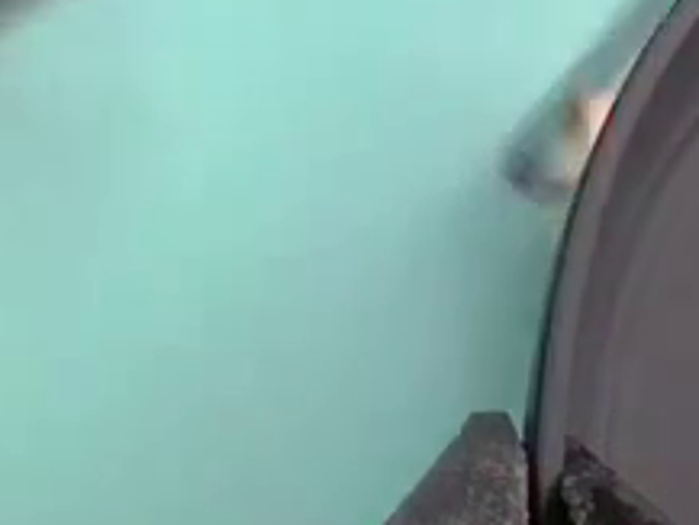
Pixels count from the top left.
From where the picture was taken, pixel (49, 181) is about 29 cm away.
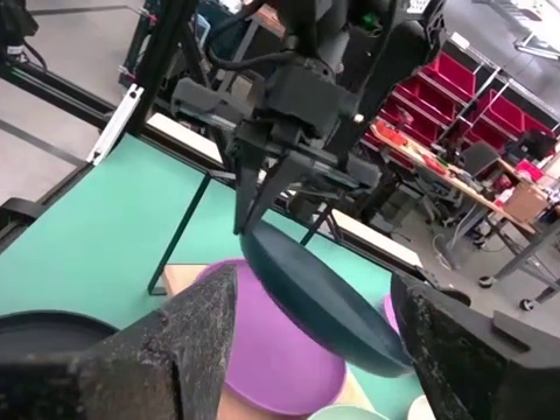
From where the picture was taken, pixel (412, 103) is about 425 cm away.
